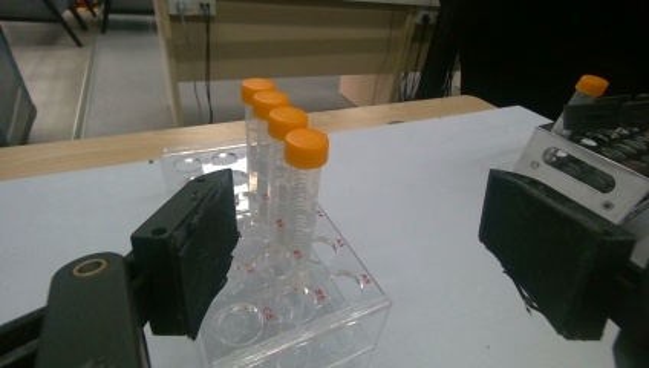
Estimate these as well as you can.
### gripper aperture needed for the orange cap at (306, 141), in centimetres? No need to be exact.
That'd be about 2 centimetres.

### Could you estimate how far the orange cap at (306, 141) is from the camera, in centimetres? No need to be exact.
I'd estimate 15 centimetres.

